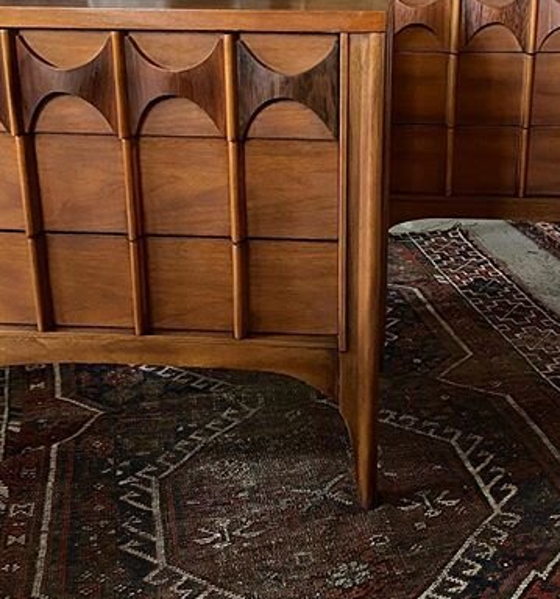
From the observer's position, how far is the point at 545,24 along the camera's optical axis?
2.11m

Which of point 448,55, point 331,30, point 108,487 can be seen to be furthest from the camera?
point 448,55

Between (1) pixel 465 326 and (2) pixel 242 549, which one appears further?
(1) pixel 465 326

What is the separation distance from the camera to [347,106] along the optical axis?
144cm

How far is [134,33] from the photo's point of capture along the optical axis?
145 cm

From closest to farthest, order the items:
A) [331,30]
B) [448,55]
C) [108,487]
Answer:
[331,30] < [108,487] < [448,55]

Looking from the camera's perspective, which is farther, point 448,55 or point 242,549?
point 448,55

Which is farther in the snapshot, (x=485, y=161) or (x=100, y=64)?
(x=485, y=161)

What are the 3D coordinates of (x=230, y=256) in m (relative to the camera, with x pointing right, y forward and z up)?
(-0.07, 1.54, 0.06)

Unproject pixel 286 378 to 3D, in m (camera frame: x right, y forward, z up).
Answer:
(0.01, 2.00, -0.14)

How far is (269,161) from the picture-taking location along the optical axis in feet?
4.88

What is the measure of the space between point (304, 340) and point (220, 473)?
27 centimetres

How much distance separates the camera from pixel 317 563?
4.75 ft

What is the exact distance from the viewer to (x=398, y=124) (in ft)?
7.44

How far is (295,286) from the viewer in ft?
5.06

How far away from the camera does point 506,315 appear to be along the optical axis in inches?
90.7

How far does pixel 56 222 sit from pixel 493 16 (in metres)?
0.99

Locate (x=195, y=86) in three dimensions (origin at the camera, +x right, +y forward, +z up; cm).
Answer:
(-11, 146, 27)

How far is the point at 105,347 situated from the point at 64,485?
0.23 metres

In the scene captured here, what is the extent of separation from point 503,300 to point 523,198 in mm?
251

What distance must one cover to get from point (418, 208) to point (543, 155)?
271 millimetres

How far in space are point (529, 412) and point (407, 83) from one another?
0.73 meters

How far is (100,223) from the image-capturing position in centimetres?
156
